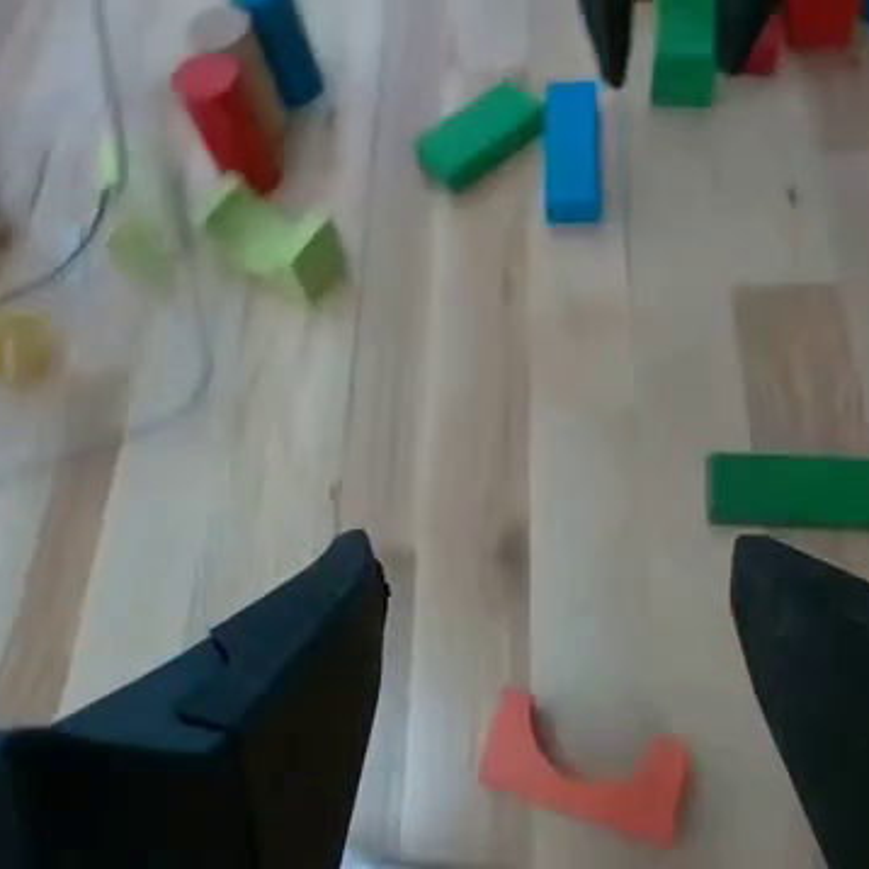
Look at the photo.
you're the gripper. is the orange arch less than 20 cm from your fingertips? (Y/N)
Y

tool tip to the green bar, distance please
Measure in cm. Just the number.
20.7

